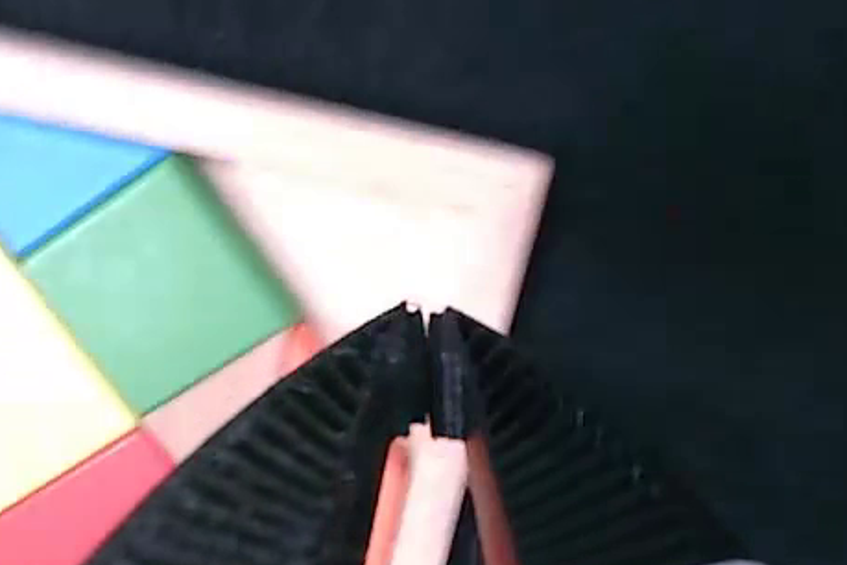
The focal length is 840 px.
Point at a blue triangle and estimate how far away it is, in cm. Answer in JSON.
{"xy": [37, 168], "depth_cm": 14.9}
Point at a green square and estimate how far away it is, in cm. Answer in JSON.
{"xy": [157, 279], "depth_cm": 15.3}
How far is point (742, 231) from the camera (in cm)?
15.1
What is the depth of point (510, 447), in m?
0.100
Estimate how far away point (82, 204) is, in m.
0.150
